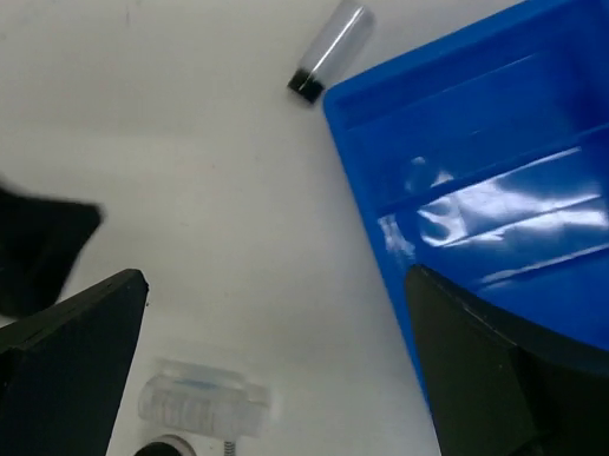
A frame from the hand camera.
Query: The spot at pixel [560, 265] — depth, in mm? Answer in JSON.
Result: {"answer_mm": 359}
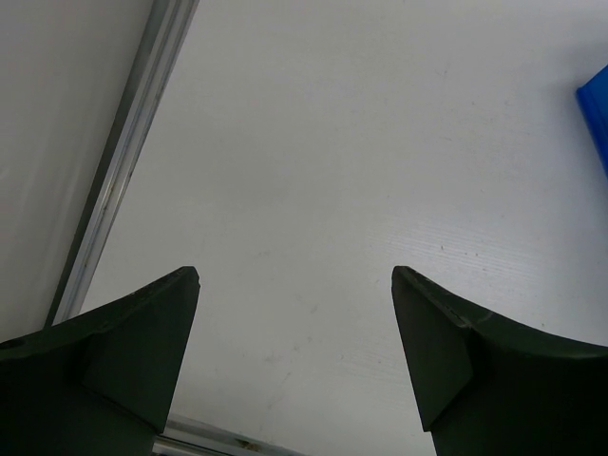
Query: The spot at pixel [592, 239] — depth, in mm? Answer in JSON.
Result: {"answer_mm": 461}
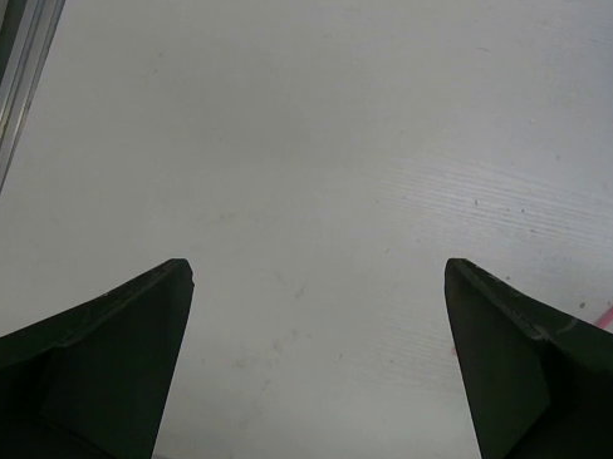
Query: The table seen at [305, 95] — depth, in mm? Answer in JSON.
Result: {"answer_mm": 449}
